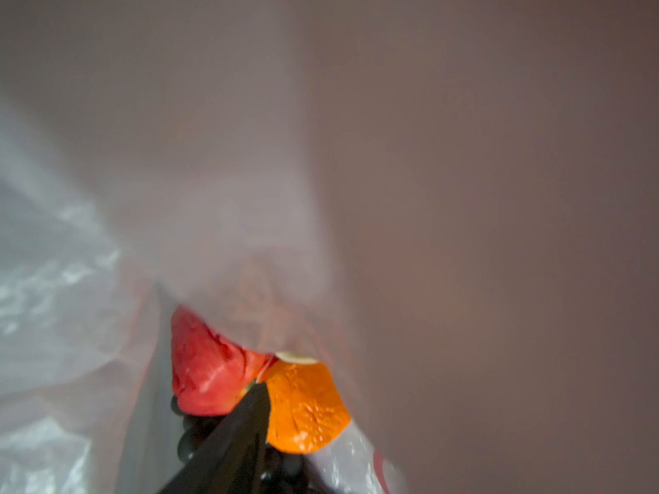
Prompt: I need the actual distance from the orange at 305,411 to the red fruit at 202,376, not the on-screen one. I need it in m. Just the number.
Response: 0.055

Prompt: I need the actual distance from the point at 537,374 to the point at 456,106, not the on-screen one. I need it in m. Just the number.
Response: 0.111

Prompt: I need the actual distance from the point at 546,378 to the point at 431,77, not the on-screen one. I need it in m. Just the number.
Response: 0.130

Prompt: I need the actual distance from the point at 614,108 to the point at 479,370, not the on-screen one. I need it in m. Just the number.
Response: 0.108

